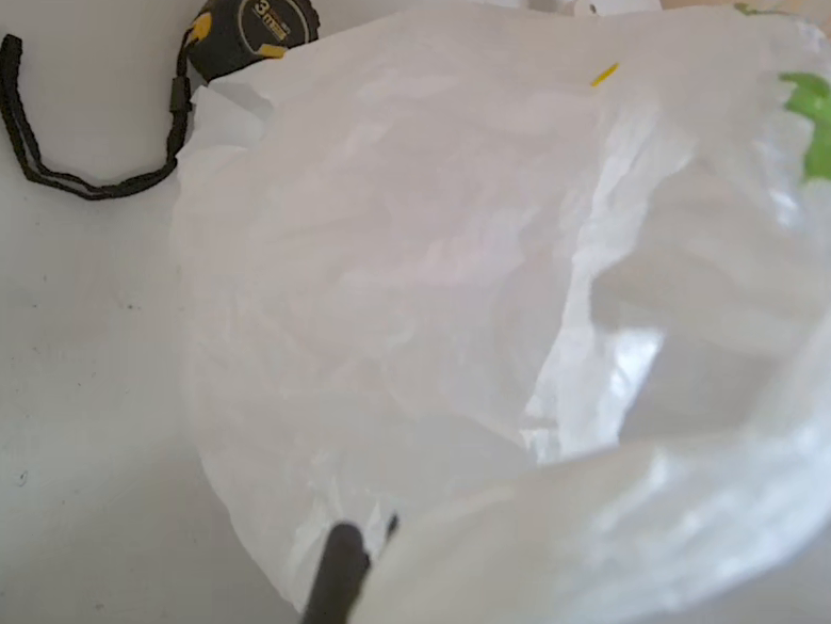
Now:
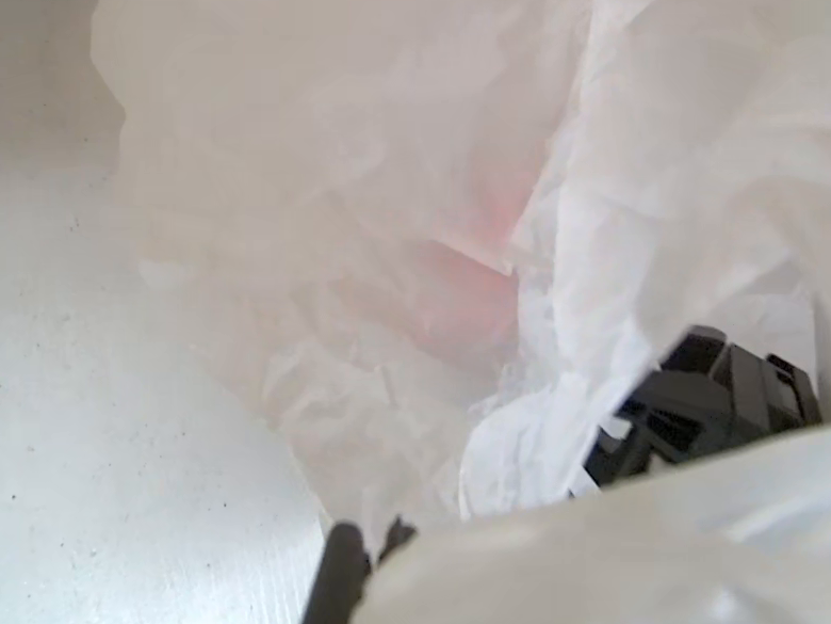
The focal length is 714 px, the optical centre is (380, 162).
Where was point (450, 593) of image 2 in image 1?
moved
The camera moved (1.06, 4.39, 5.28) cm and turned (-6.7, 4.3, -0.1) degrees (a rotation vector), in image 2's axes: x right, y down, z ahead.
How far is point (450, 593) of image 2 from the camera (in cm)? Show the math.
Match in image 1: it moved, so can't triangulate
Estimated depth ≈ 8.2 cm
